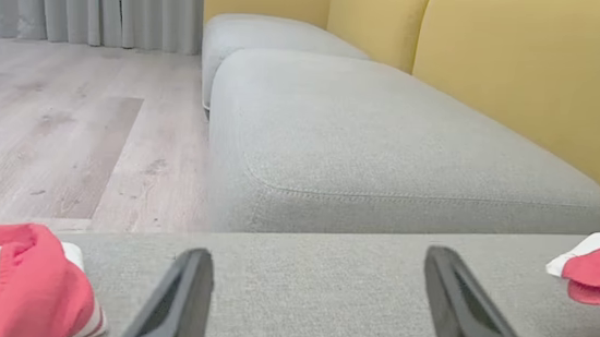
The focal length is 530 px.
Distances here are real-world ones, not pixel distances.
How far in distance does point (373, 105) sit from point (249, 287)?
0.662 metres

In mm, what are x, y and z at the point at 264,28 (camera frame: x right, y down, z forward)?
(-135, -536, 2141)

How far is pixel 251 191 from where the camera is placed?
660 mm

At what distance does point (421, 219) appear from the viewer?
65.6cm

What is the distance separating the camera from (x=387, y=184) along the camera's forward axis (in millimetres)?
667

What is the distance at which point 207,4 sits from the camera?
2983mm

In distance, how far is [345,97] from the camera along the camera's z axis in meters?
0.975

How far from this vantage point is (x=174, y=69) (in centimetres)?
306.4

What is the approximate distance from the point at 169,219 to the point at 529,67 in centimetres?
85.8

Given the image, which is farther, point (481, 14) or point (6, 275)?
point (481, 14)

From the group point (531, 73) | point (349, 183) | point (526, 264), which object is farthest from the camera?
point (531, 73)

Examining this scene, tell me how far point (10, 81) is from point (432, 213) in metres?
2.238

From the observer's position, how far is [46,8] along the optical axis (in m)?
3.397

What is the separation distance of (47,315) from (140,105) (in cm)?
208.2

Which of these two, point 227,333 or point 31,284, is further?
point 227,333

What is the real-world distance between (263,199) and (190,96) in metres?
1.925

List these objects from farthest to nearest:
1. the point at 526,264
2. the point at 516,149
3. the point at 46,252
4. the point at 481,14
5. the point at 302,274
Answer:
the point at 481,14
the point at 516,149
the point at 526,264
the point at 302,274
the point at 46,252

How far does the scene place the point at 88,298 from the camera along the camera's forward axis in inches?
10.21

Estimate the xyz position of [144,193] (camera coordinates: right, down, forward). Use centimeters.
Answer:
(-40.0, 6.8, 139.1)

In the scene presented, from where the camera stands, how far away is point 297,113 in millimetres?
867

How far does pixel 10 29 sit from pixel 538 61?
3.300 meters

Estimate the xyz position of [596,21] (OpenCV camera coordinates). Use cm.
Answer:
(50.8, -25.2, 92.0)

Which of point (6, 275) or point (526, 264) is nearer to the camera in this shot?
point (6, 275)
